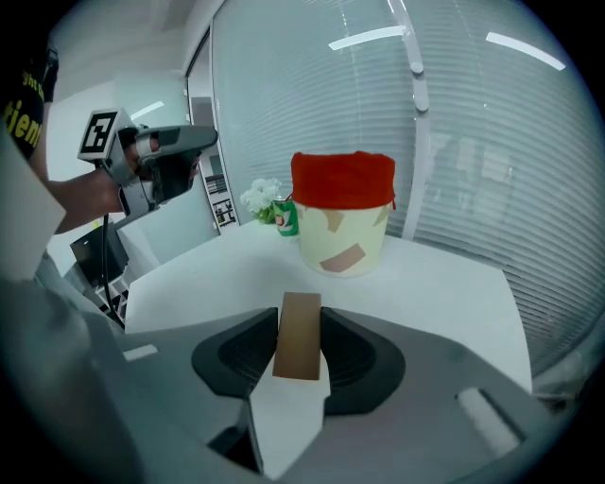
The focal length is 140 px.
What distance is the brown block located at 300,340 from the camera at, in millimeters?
approximately 92 mm
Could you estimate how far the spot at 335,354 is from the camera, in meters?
approximately 0.078 m
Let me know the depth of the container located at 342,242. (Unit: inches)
approximately 8.4 in
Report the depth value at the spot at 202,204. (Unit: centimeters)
approximately 156.3 cm
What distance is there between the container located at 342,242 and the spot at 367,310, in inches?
approximately 4.3 in
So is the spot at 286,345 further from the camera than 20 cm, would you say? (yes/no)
no
